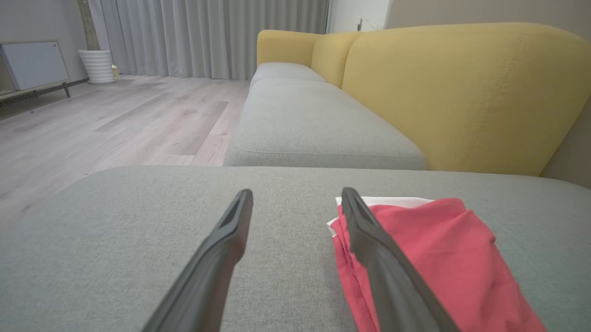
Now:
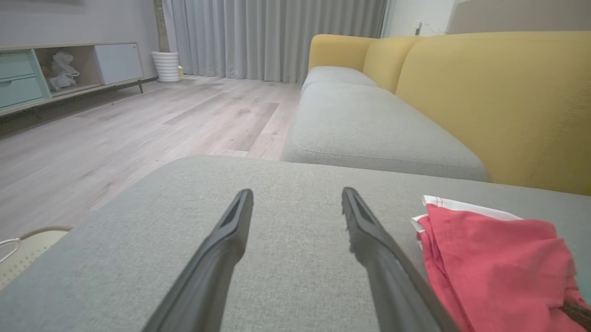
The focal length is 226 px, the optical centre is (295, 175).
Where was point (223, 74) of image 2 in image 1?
[166, 73]
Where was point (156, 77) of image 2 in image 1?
[86, 79]
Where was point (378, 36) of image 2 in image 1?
[324, 31]
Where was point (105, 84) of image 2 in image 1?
[21, 89]
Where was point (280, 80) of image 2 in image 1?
[229, 77]
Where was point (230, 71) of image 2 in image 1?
[173, 69]
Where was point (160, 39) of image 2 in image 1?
[87, 36]
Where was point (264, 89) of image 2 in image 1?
[212, 88]
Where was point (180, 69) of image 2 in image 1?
[114, 69]
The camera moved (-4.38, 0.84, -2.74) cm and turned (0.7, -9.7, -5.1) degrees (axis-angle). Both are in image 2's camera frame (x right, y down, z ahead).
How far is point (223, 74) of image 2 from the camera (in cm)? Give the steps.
Same point in image 1: (166, 73)
Lens distortion: small
Without the rotation = (166, 73) rotated by (-0.7, 9.7, 5.1) degrees = (222, 75)
Disparity in x = 222 - 223 = -1 px, too small to triangulate
Depth ≈ 361.9 cm
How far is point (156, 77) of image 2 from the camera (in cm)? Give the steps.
Same point in image 1: (86, 79)
Lens distortion: too large to triangulate
Depth ≈ 296.7 cm
